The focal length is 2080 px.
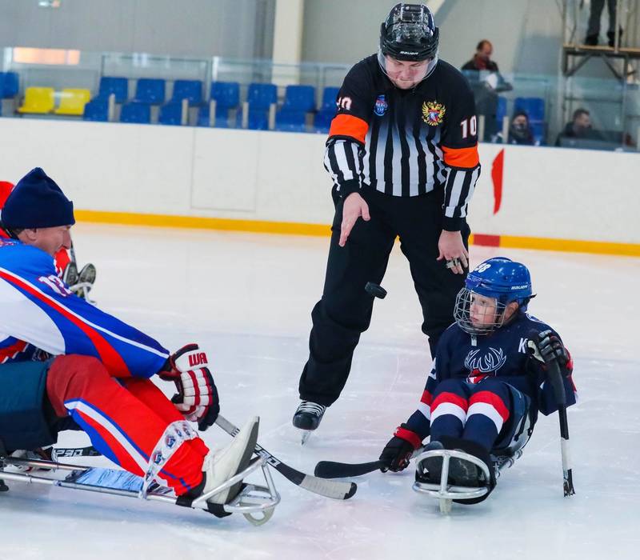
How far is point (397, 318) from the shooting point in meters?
9.95

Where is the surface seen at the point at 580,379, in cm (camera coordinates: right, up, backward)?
(96, -37, -764)

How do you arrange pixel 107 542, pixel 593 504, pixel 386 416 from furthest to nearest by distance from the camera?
pixel 386 416 → pixel 593 504 → pixel 107 542

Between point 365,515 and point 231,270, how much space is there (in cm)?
814

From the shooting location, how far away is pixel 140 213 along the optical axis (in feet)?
58.2

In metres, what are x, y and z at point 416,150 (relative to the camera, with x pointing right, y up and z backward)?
(0.26, 0.35, -5.55)

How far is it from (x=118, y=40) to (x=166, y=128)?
16.1ft

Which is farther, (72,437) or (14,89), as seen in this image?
(14,89)

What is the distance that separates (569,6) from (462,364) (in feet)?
55.2

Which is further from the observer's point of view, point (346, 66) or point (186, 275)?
point (346, 66)

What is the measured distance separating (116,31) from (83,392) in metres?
18.8

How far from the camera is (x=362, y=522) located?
4.42 metres

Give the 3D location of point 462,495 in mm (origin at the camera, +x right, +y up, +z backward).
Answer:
(303, -460, -4430)

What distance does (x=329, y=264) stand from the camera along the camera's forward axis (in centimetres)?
582

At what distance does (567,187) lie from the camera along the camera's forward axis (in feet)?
55.9

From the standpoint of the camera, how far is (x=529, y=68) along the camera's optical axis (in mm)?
22047

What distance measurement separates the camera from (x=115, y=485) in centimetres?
423

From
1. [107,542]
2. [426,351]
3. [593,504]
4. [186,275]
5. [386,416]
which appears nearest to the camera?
[107,542]

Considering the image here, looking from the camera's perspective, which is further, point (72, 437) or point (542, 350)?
point (72, 437)

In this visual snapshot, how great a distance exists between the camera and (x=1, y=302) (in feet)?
13.2

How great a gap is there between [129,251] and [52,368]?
979cm

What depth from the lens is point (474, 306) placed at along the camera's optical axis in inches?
195

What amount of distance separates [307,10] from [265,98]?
14.5ft
